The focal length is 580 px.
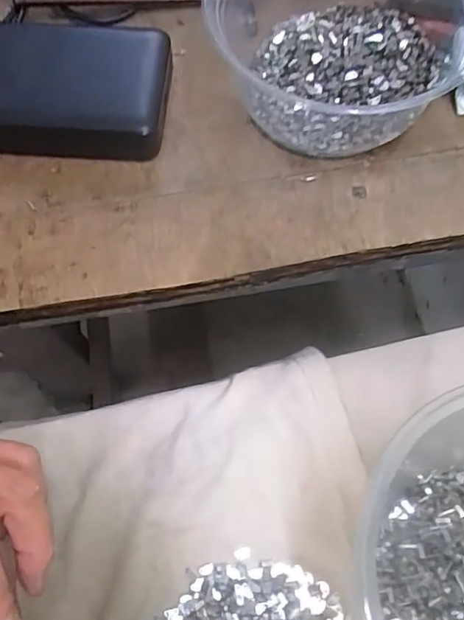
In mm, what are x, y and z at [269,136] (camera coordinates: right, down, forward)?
(20, -94, 326)

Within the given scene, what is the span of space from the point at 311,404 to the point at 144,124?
6.59 inches

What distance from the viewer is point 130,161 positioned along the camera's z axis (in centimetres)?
32.1

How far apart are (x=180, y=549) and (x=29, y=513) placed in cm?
6.9

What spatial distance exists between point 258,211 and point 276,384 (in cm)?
9.0

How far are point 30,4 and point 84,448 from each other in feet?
0.881

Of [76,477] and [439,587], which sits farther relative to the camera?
[76,477]

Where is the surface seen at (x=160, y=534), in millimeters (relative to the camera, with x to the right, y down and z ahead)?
(-32, 101, 256)

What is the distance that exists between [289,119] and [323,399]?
151mm

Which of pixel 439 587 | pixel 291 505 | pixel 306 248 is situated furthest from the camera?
pixel 306 248

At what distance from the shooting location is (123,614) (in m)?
0.241

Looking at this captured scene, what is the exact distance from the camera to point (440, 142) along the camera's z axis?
0.325 metres

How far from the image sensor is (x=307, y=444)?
0.280 metres

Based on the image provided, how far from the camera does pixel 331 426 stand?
0.284 metres

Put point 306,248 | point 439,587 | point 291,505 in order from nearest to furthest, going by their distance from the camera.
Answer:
point 439,587
point 291,505
point 306,248

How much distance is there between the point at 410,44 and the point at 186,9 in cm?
13.9

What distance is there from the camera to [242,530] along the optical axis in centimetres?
25.9

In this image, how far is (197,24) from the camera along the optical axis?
1.205 feet

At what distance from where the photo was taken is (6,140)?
0.315 meters

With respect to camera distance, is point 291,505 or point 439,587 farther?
point 291,505

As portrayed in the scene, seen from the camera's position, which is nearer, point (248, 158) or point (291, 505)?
point (291, 505)

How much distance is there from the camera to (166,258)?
0.294 meters

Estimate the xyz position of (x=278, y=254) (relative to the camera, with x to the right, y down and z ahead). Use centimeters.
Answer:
(2.3, -2.7, 29.3)
